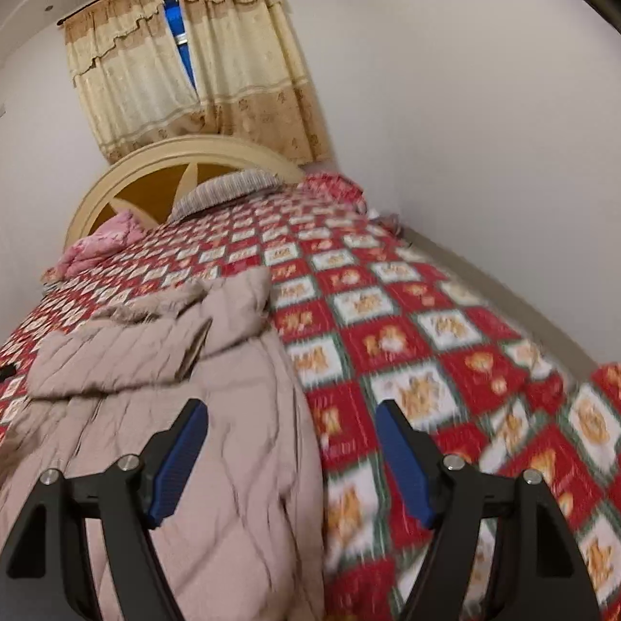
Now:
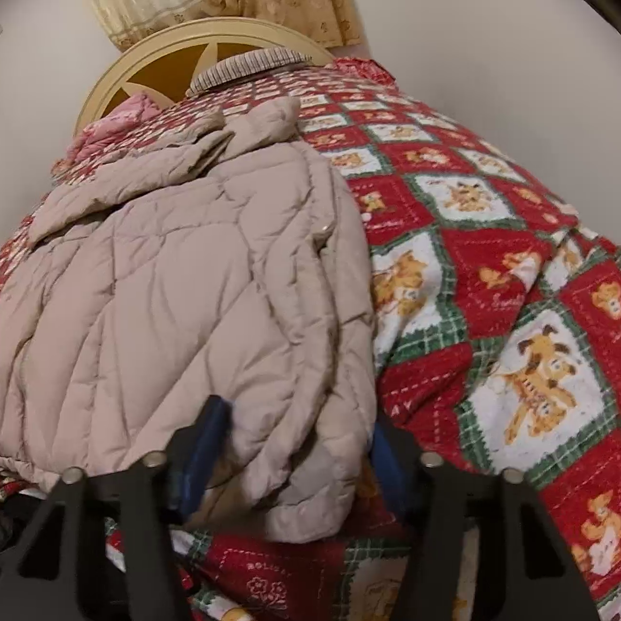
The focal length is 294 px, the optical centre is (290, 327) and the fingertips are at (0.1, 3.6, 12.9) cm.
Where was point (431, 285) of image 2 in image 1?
[369, 513]
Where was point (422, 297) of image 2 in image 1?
[362, 523]
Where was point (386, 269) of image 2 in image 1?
[336, 499]
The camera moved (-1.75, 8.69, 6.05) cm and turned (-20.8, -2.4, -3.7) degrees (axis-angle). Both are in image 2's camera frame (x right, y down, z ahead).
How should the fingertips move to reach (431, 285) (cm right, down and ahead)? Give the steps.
In image 1: (369, 513)
Lens distortion: too large to triangulate
Depth: about 14.2 cm
Right of the camera: about 7.4 cm
Down from the camera: about -2.3 cm
From the fingertips = (right, down, depth) - fingertips = (7.4, -2.3, 14.2) - (0.1, 3.6, 12.9) = (7.3, -5.9, 1.3) cm
Between the fingers? no
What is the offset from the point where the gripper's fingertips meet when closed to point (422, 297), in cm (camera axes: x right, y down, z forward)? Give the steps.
In image 1: (362, 523)
Lens distortion: too large to triangulate
Depth: about 14.0 cm
Right of the camera: about 6.8 cm
Down from the camera: about -1.6 cm
From the fingertips = (right, down, depth) - fingertips = (6.8, -1.6, 14.0) - (0.1, 3.6, 12.9) = (6.7, -5.2, 1.1) cm
Between the fingers? no
